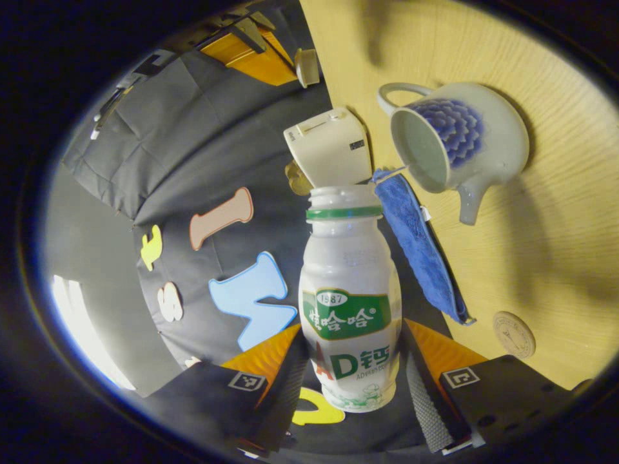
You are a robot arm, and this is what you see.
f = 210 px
the teapot at (454,145)/the blue cloth at (419,248) closer to camera: The teapot
depth offset pixel (296,334) relative to pixel (440,352): 4 cm
3D dist pixel (205,139) to the blue cloth at (419,248): 95 cm
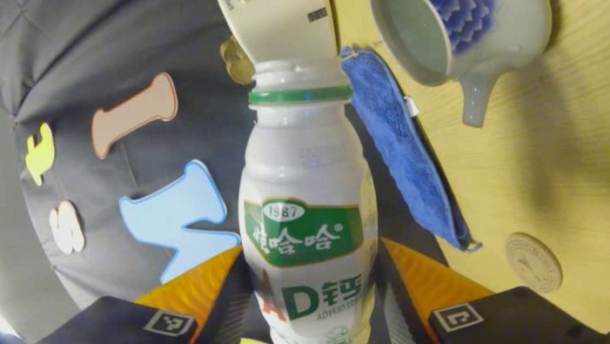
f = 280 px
pixel (165,41)/pixel (297,204) closer to camera: Pixel (297,204)
depth offset pixel (134,3) relative to pixel (258,222): 48 cm
3D dist pixel (107,162) to pixel (492,253): 86 cm
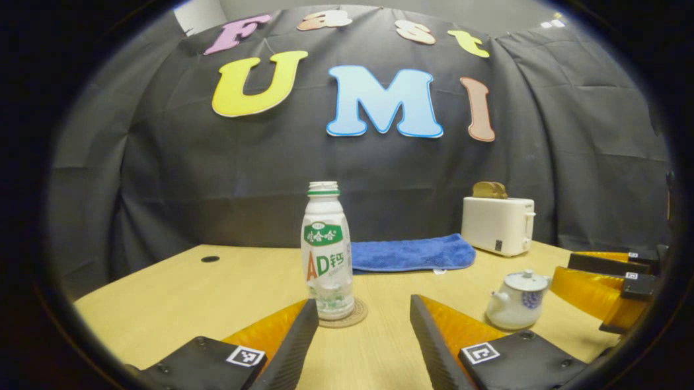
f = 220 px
the teapot at (515,298)/the round coaster at (353,317) closer to camera: The teapot
depth offset pixel (502,117) relative to pixel (289,315): 51 cm
3D dist pixel (414,340) to the round coaster at (353,317): 10 cm
